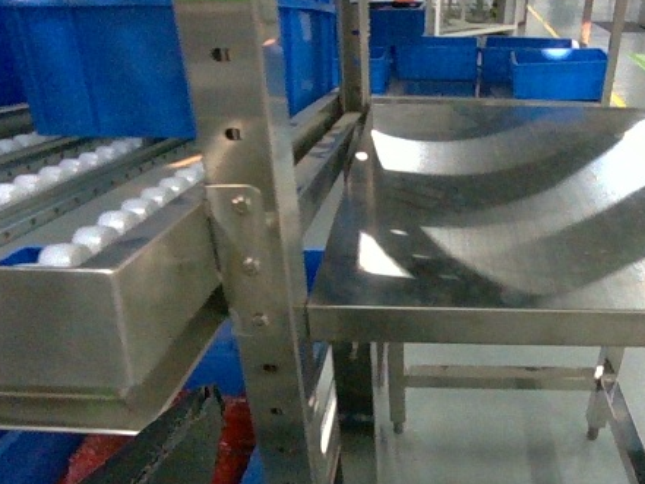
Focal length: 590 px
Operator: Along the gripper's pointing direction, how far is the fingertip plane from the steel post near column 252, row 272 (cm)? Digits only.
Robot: 29.1
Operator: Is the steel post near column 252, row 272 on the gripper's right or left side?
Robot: left
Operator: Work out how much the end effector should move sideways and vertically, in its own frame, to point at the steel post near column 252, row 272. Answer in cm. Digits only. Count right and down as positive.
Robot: (-12.1, 14.6)
